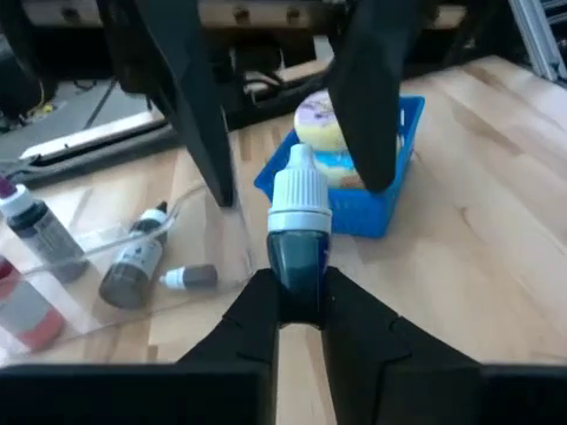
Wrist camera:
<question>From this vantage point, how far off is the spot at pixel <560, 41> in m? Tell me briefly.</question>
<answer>Close to 0.519 m.</answer>
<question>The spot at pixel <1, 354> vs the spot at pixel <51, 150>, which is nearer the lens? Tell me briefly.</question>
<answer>Closer: the spot at pixel <1, 354></answer>
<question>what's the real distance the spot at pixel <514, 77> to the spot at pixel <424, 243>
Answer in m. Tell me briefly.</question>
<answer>About 0.300 m apart.</answer>
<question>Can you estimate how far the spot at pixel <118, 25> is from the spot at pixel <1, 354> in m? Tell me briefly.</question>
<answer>Around 0.321 m.</answer>
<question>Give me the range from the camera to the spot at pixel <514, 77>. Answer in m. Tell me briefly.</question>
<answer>Roughly 0.468 m from the viewpoint.</answer>
